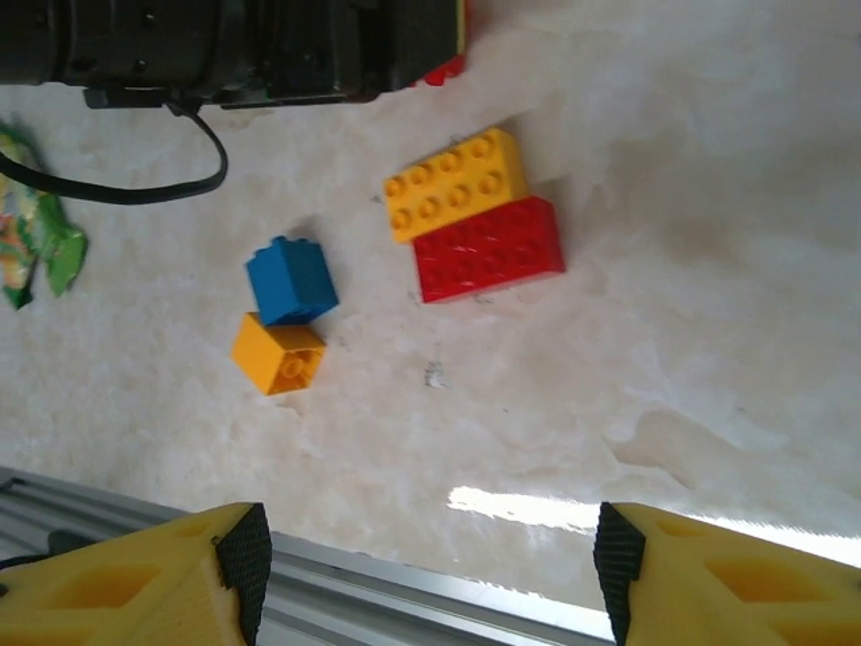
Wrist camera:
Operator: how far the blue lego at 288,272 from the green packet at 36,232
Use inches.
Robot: 14.0
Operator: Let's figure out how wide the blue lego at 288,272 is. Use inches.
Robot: 1.6
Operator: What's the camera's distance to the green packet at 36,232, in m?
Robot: 0.480
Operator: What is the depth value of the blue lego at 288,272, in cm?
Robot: 27.8
